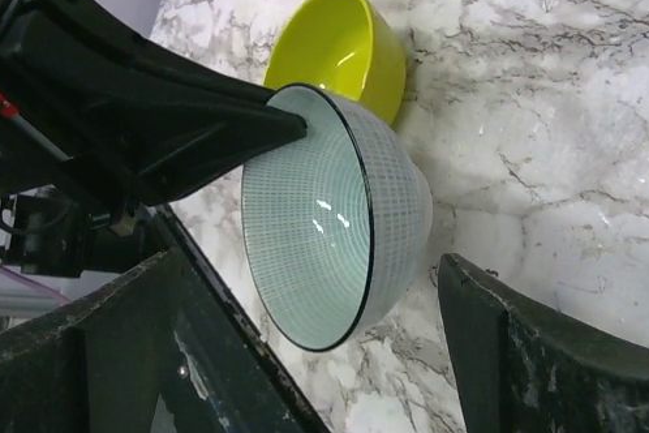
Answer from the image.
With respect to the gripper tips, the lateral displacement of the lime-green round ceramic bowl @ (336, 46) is 1.4 centimeters right.
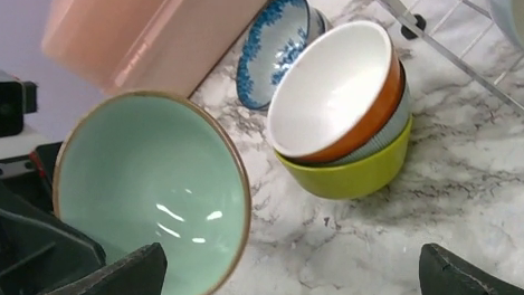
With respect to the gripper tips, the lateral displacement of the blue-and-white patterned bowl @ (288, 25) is 1.0 centimeters left.
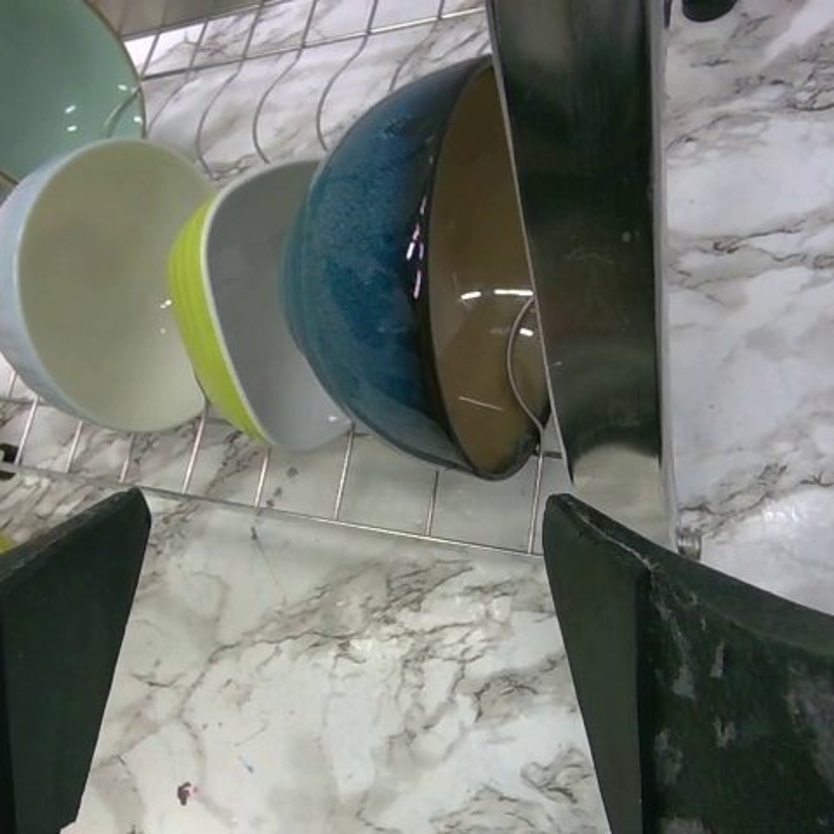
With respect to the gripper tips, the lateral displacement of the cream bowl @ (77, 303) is 10.5 centimeters left.
